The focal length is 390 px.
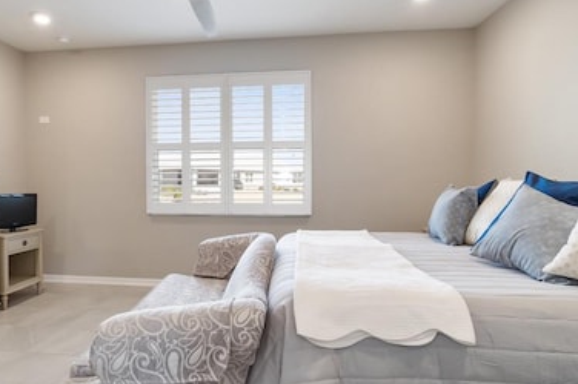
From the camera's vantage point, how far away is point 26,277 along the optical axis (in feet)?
12.0

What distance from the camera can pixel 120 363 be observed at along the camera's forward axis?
48.0 inches

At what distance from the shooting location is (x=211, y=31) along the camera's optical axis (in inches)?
103

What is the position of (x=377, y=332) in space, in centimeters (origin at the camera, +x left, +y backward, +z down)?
(-26, -126, 43)

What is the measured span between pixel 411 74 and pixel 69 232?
3.91 meters

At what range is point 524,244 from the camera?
71.9 inches

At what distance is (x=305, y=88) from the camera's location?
3.90m

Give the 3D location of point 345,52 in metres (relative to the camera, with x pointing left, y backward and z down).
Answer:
(-0.52, -3.90, -1.39)

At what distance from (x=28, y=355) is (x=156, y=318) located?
1.78 m

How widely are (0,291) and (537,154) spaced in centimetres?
454

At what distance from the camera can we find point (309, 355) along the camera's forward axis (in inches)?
48.9

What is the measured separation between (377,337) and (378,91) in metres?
3.08

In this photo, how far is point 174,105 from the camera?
3.90 meters

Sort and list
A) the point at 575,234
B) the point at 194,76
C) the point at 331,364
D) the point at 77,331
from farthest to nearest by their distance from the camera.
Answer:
the point at 194,76 > the point at 77,331 > the point at 575,234 > the point at 331,364

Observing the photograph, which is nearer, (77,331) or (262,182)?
(77,331)

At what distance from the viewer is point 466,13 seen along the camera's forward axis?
3525 mm

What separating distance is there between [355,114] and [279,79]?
84 centimetres

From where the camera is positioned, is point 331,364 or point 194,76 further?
point 194,76

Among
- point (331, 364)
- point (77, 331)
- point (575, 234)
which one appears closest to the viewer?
point (331, 364)

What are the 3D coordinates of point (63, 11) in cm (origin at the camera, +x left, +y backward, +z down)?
(190, -294, -152)

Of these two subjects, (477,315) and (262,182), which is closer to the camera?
(477,315)

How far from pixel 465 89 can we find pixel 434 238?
183cm

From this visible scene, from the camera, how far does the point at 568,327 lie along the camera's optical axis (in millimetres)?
1338
